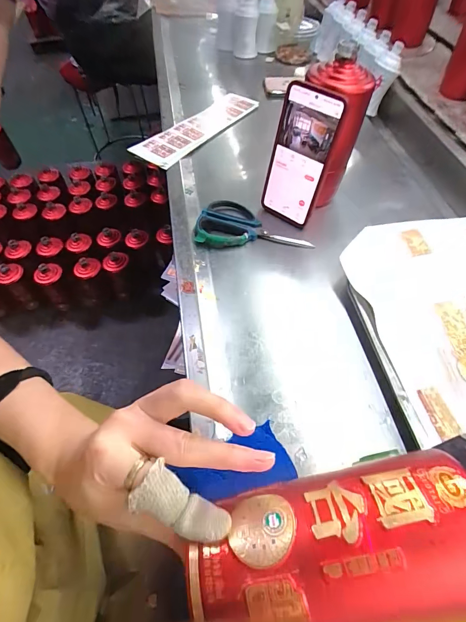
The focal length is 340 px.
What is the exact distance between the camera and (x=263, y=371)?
1.211 feet

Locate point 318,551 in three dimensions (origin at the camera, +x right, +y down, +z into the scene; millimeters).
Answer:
(44, 125, 177)

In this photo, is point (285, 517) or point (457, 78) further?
point (457, 78)

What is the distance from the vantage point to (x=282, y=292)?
54.2 cm

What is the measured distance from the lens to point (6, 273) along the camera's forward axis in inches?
39.62

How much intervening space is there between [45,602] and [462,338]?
0.47m

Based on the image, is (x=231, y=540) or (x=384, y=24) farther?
(x=384, y=24)

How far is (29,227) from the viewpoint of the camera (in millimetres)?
1221

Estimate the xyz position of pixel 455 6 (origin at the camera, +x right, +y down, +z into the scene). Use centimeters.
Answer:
(67.9, -93.1, 104.1)

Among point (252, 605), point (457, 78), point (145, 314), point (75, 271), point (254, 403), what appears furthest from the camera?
point (145, 314)

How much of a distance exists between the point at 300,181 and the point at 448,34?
106.5 cm

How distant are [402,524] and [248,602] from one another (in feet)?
0.29

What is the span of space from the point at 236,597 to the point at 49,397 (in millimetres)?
211

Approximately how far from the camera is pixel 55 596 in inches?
10.21

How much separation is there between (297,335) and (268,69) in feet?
2.52

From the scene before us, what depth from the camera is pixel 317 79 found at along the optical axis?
1.352 feet

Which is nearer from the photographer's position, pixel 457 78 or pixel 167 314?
pixel 457 78

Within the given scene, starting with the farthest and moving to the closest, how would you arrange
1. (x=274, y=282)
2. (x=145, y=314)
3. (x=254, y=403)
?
(x=145, y=314), (x=274, y=282), (x=254, y=403)

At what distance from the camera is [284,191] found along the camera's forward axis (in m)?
0.49

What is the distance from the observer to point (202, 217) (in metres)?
0.49

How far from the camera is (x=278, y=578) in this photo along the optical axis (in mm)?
175

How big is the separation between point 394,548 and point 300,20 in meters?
1.13

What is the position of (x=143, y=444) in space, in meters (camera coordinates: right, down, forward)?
(-0.056, 0.083, 0.212)
